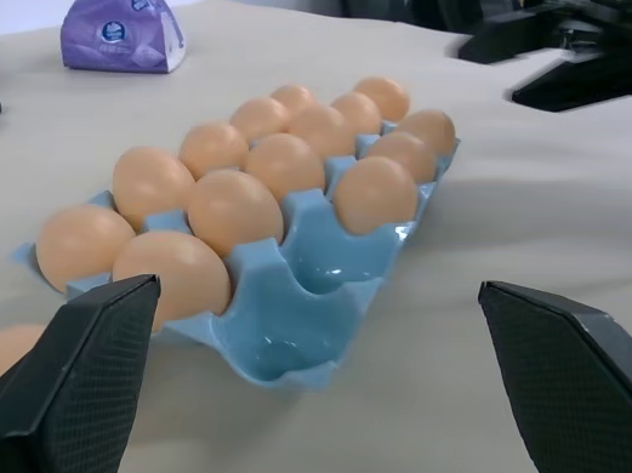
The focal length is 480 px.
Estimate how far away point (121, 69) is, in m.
0.526
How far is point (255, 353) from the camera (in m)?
0.177
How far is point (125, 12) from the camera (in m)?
0.491
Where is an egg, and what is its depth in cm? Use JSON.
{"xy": [234, 210], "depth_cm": 20.4}
